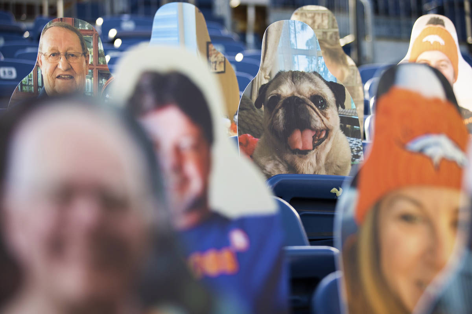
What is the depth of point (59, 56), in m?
5.338
